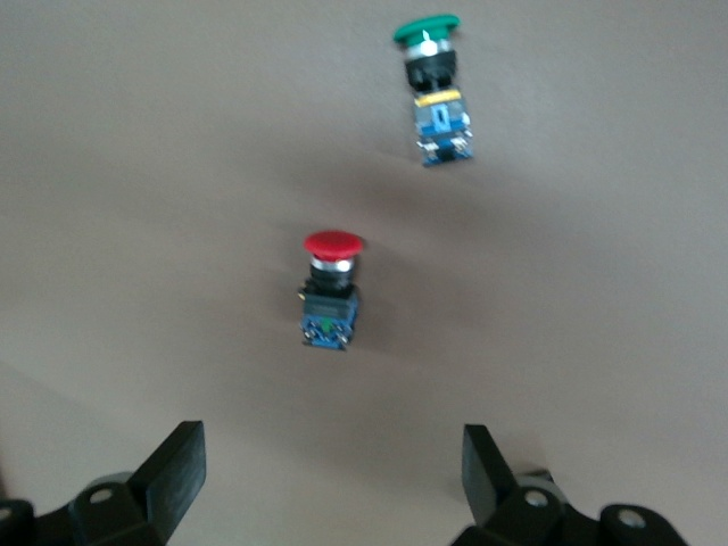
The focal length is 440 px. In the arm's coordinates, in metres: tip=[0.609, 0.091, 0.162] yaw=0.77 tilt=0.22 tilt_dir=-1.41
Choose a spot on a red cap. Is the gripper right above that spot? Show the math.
Red cap: pixel (327, 245)
Going straight down, the gripper lands at: (379, 289)
Gap right in the picture: about -0.032 m
Gap up in the picture: about 0.040 m
Picture right, in the arm's axes = (cos(yaw), sin(yaw)) = (cos(0.77), sin(0.77)) = (0.718, 0.696)
Picture up, in the arm's axes = (-sin(yaw), cos(yaw)) = (-0.696, 0.718)
Move = gap right * picture right + gap up * picture up = -0.032 * (0.718, 0.696) + 0.040 * (-0.696, 0.718) = (-0.051, 0.006) m
Target = tip + move = (0.609, 0.091) + (-0.051, 0.006) = (0.558, 0.097) m
Length of the move = sqrt((-0.051)^2 + 0.006^2) = 0.051 m
Lined up (within 0.02 m)? 0.051 >= 0.02, so no
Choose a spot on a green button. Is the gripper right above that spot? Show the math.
Green button: pixel (436, 27)
Going straight down, the gripper lands at: (379, 289)
Gap right in the picture: about 0.034 m
Gap up in the picture: about 0.165 m
Picture right, in the arm's axes = (cos(yaw), sin(yaw)) = (cos(0.77), sin(0.77)) = (0.718, 0.696)
Picture up, in the arm's axes = (-sin(yaw), cos(yaw)) = (-0.696, 0.718)
Move = gap right * picture right + gap up * picture up = 0.034 * (0.718, 0.696) + 0.165 * (-0.696, 0.718) = (-0.090, 0.142) m
Target = tip + move = (0.609, 0.091) + (-0.090, 0.142) = (0.519, 0.233) m
Length of the move = sqrt((-0.090)^2 + 0.142^2) = 0.168 m
Lined up (within 0.02 m)? 0.168 >= 0.02, so no
